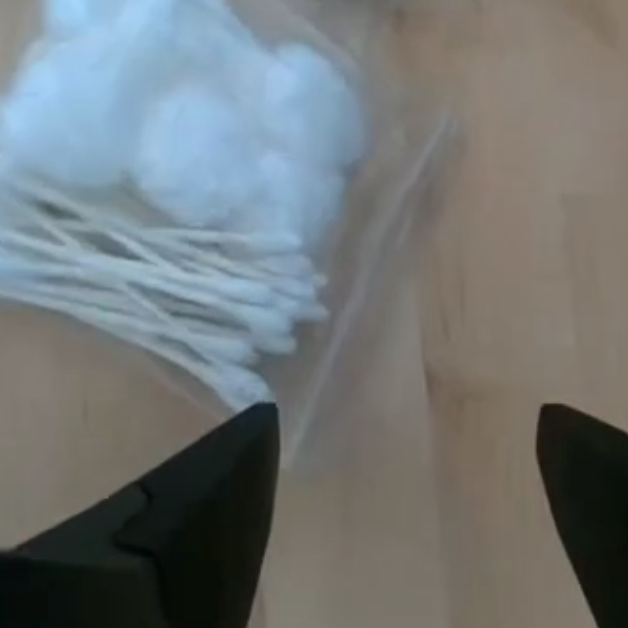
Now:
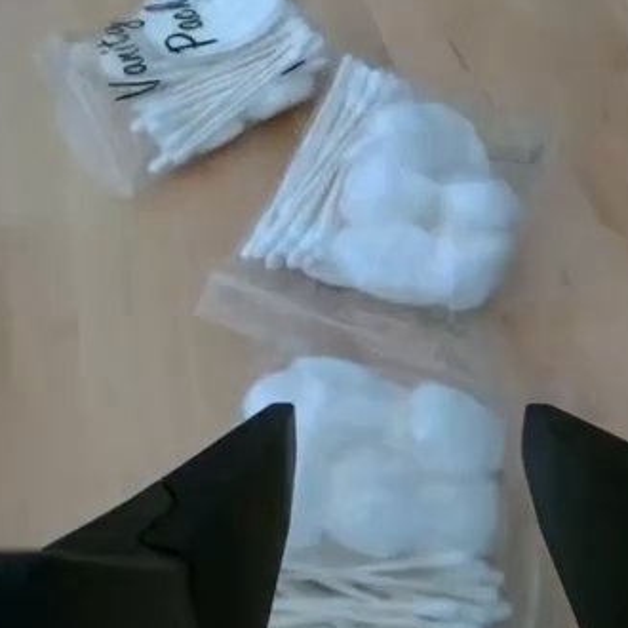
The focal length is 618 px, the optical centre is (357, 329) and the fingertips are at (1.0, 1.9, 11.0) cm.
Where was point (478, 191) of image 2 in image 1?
out of view
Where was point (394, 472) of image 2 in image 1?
[230, 131]
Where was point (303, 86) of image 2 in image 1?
out of view
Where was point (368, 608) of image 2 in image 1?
[165, 275]
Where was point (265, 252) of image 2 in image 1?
out of view
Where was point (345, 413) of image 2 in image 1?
[191, 40]
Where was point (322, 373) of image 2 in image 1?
out of view
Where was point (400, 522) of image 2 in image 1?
[223, 189]
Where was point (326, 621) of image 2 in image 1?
[112, 284]
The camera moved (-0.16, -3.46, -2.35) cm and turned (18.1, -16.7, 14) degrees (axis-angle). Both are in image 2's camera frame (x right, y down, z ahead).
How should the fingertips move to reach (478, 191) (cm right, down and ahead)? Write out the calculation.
Match in image 1: out of view, so can't triangulate
Depth by eye ~ 18.9 cm
Right of the camera = (x - centre x) * depth / focal length = (478 - 357) * 18.9 / 618 = 3.7 cm
Down from the camera = (y - centre y) * depth / focal length = (191 - 329) * 18.9 / 618 = -4.2 cm
Offset = (right, down, depth) - fingertips = (3.7, -4.2, 18.9) - (1.0, 1.9, 11.0) = (2.7, -6.1, 7.9) cm
If I closed now, would that point be between the fingertips? no
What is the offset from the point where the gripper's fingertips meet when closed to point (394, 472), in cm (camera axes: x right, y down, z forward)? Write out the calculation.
Match in image 1: (230, 131)
Lens distortion: small
Without the rotation = (230, 131) rotated by (-18.1, 16.7, -14) degrees = (395, 347)
Shift in y = 347 - 472 = -125 px
Pixels from centre = 347 - 329 = 18 px
Depth = (focal length * move down - pixels from centre * move ahead) / shift = (618 * (-3.46) - 18 * (-2.35)) / (-125) = (-2138.28 - (-42.3)) / (-125) = -2095.98 / (-125) = 16.8 cm
Right of the camera = (x - centre x) * depth / focal length = (394 - 357) * 16.8 / 618 = 1.0 cm
Down from the camera = (y - centre y) * depth / focal length = (472 - 329) * 16.8 / 618 = 3.9 cm
Offset = (right, down, depth) - fingertips = (1.0, 3.9, 16.8) - (1.0, 1.9, 11.0) = (0.0, 2.0, 5.8) cm
If I closed now, would that point be between the fingertips? no
